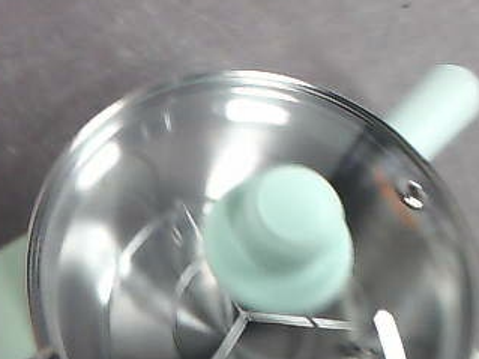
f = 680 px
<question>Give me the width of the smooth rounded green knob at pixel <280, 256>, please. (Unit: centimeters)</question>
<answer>4.4cm.</answer>
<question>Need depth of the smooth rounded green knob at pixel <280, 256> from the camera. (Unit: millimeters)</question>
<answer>203mm.</answer>
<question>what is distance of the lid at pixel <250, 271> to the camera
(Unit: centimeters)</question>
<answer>20.9cm.</answer>
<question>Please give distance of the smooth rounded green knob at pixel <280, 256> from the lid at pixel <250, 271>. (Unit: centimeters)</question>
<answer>1.3cm.</answer>
